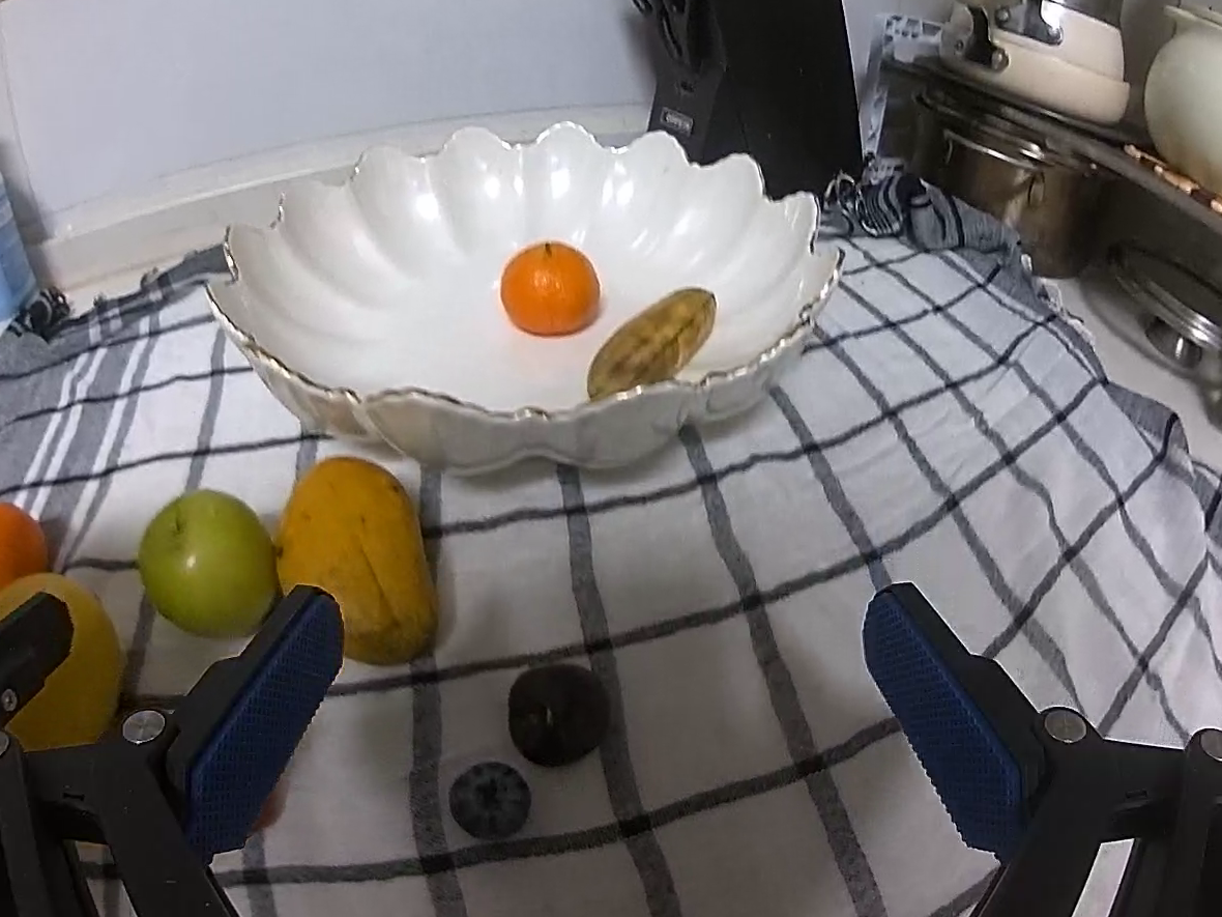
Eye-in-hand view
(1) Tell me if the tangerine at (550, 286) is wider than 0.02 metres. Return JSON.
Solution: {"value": true}
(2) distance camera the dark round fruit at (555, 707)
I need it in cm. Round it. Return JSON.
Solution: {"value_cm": 15}
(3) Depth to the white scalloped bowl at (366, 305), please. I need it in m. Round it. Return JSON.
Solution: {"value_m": 0.32}
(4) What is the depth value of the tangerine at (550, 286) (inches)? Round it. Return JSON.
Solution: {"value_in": 11}
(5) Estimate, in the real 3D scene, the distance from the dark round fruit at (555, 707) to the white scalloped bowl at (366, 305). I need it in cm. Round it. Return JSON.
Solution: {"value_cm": 24}
